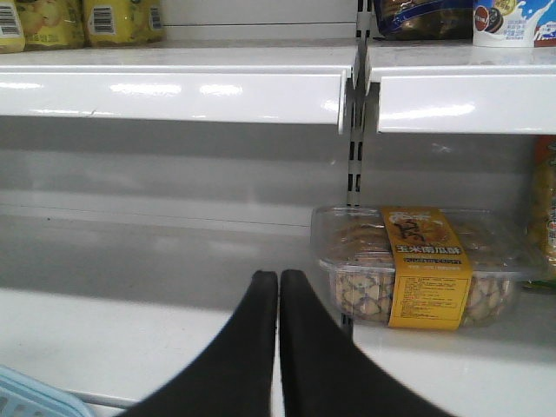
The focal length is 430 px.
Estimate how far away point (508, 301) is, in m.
0.457
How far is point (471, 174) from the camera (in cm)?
59.8
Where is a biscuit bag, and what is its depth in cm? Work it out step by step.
Position in the image: (50, 22)
Edge pixels: (22, 25), (82, 22)
Size in pixels = √((82 − 22)² + (25 − 22)²) = 60 px
True size ≈ 6.3 cm
Distance from the camera = focal length × true size ÷ size in pixels = 430 × 6.3 ÷ 60 = 45.1 cm
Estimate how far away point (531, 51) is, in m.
0.291
